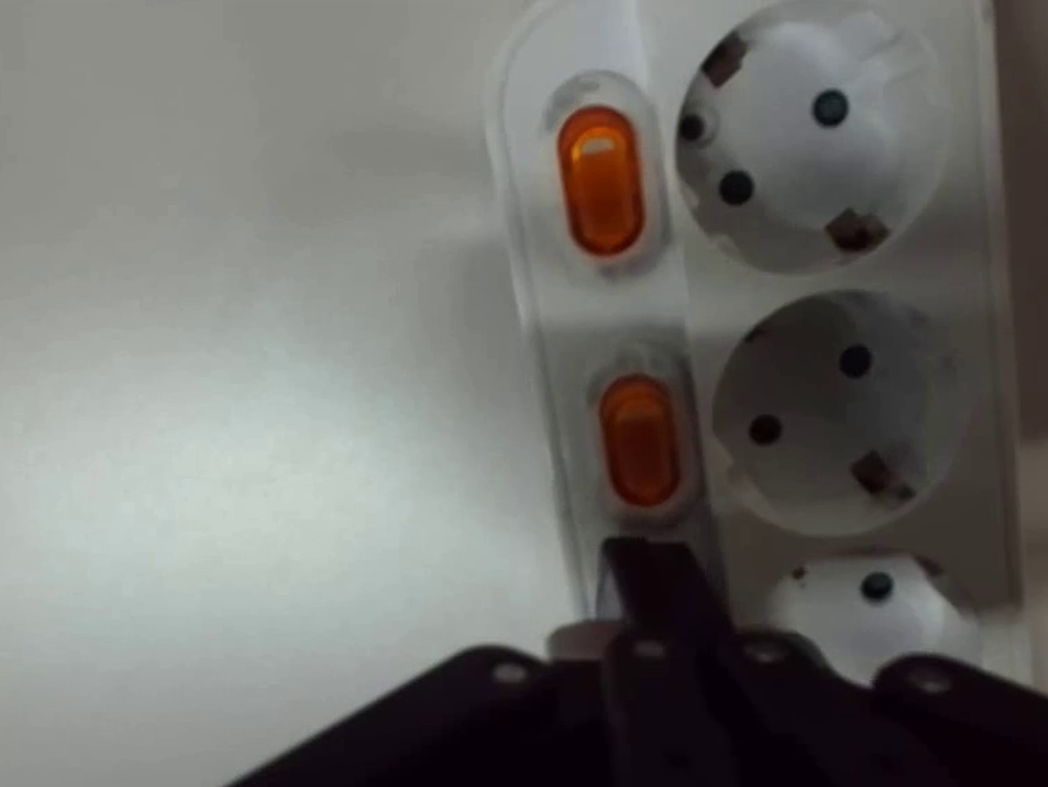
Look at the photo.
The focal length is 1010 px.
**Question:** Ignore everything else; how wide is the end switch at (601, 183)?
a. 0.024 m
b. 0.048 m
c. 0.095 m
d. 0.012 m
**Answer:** d

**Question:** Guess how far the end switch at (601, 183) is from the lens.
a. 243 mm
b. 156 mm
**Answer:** b

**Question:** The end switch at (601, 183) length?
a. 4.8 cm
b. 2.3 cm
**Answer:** b

